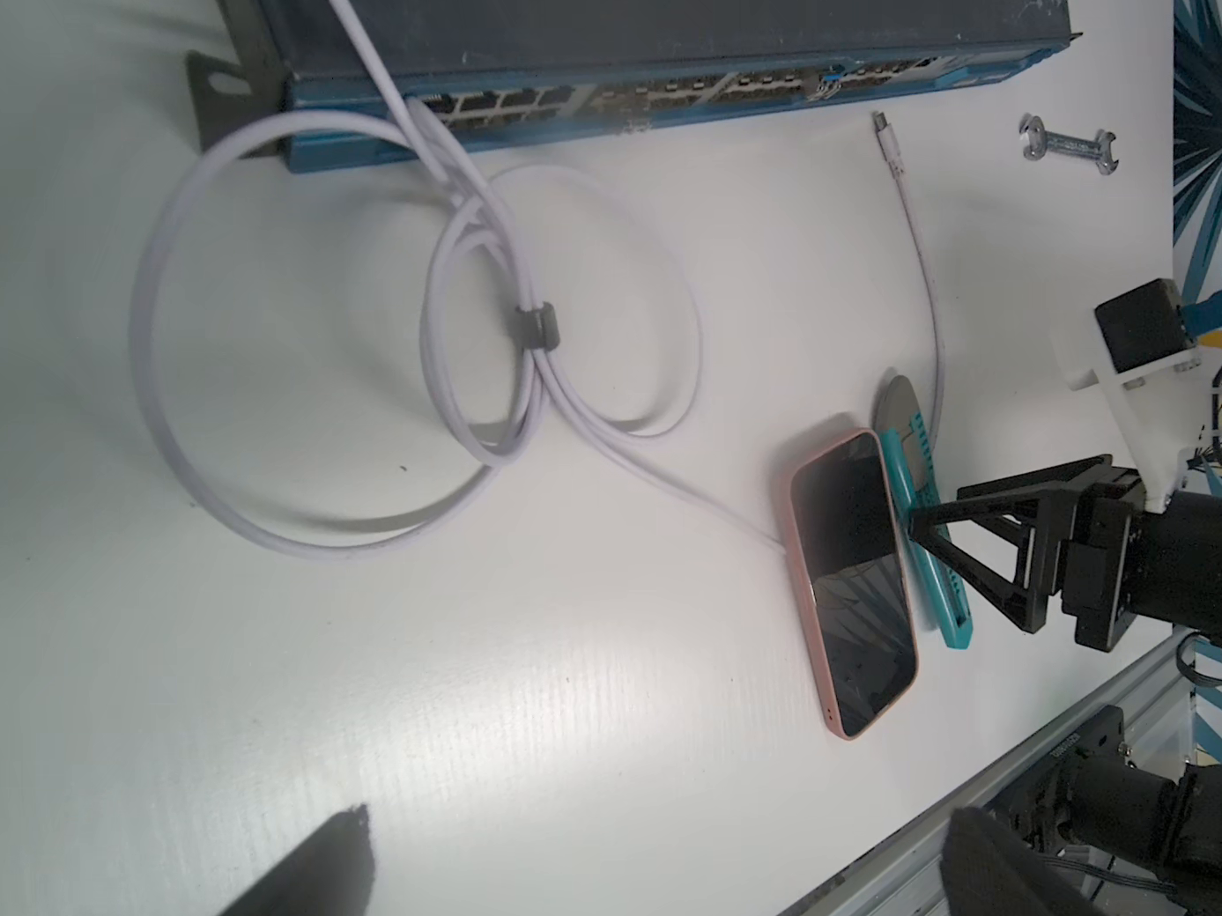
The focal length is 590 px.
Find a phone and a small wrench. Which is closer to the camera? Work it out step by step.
Phone: at (835, 491), depth ≈ 30.5 cm
Small wrench: at (1040, 142), depth ≈ 42.4 cm
Comparison: 30.5 < 42.4
Closer to the camera: phone
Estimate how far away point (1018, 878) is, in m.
0.077
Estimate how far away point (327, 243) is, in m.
0.187
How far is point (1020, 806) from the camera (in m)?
0.424
